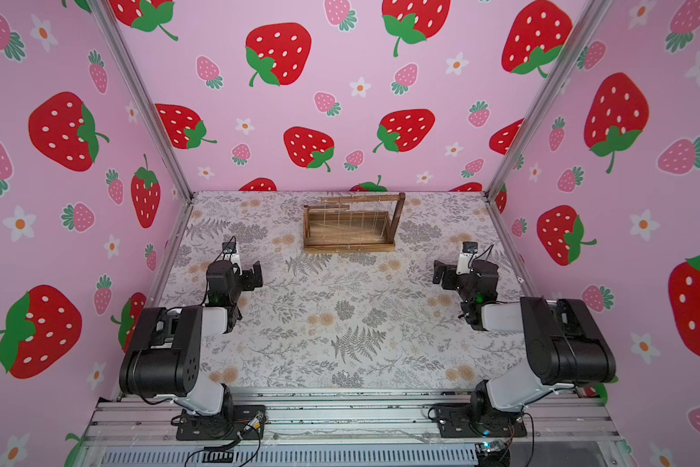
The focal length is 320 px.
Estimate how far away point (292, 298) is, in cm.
96.5
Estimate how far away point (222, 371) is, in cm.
83.5
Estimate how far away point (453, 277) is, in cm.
88.0
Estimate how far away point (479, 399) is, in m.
0.676
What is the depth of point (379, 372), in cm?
83.1
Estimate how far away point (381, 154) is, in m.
1.142
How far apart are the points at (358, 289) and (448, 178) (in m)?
0.587
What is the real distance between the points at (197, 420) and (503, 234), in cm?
111.4
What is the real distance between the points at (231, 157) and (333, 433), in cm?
90.9
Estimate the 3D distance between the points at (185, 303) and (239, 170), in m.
0.506
